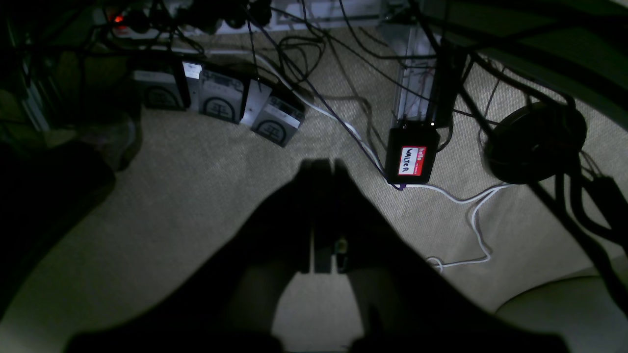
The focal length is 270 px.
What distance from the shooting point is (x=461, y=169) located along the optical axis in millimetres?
609

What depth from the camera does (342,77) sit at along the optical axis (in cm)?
49.7
